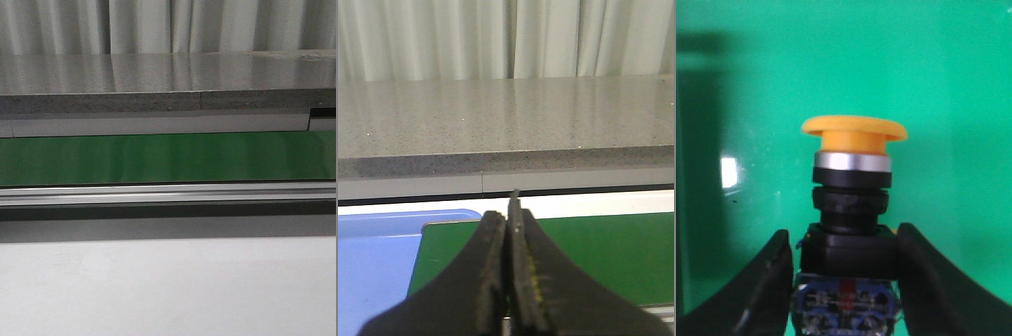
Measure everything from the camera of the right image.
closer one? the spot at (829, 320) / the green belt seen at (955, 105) The spot at (829, 320).
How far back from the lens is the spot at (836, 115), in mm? Approximately 168 mm.
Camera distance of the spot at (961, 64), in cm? Approximately 17.9 cm.
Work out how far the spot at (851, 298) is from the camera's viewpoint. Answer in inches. Approximately 4.0 in.
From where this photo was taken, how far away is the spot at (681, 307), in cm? Approximately 13.0 cm.
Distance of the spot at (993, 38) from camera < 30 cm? Yep.
